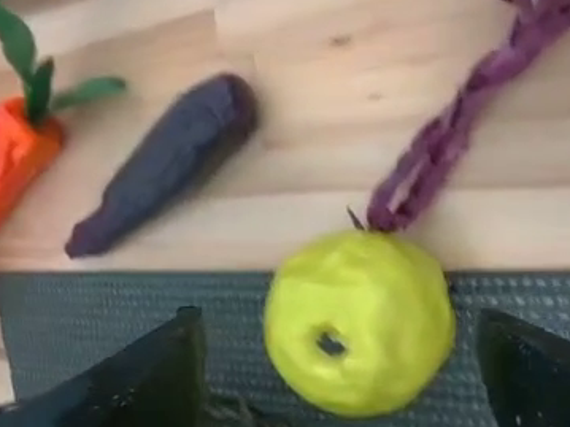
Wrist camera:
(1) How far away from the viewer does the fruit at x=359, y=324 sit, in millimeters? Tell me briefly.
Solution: The fruit at x=359, y=324 sits 188 mm from the camera.
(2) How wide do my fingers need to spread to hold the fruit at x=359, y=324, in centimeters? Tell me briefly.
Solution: Edge to edge, the fruit at x=359, y=324 spans 8 cm.
